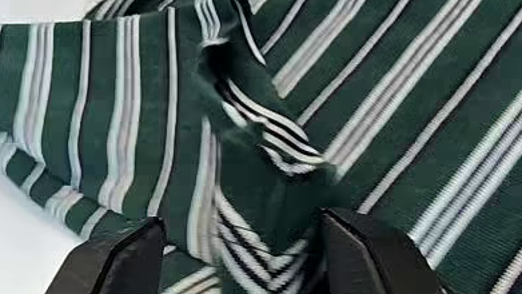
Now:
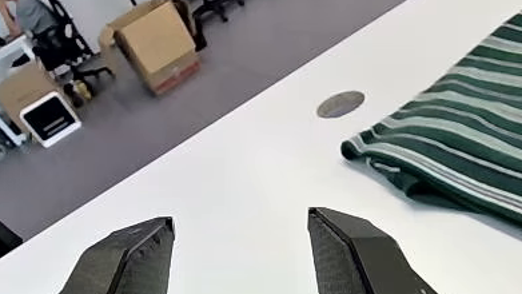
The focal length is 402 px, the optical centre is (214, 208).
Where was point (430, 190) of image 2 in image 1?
moved
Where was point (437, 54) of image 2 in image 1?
out of view
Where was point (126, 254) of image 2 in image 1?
on the gripper
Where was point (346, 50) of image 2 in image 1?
out of view
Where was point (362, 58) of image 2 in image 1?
out of view
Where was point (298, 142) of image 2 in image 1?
out of view
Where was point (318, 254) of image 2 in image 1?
on the gripper
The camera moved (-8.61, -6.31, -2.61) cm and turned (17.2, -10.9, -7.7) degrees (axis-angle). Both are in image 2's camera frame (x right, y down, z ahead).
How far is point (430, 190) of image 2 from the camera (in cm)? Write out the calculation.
Match in image 1: it moved, so can't triangulate
Depth ≈ 30.0 cm
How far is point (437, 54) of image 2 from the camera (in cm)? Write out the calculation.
Match in image 1: out of view, so can't triangulate
Depth ≈ 44.0 cm
